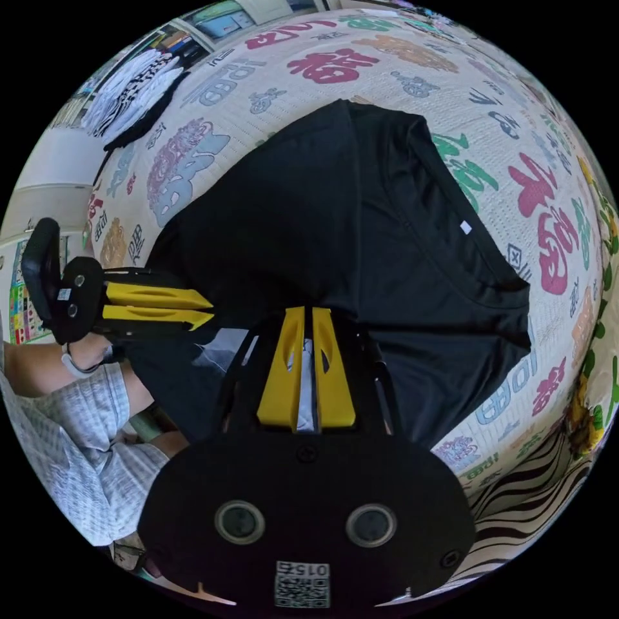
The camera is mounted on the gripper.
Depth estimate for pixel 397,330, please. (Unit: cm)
15.0 cm
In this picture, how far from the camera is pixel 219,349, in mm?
200 mm
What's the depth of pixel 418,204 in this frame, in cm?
12.0 cm
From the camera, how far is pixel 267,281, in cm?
16.6 cm
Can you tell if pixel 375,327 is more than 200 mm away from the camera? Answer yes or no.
no
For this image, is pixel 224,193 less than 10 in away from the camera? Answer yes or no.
yes
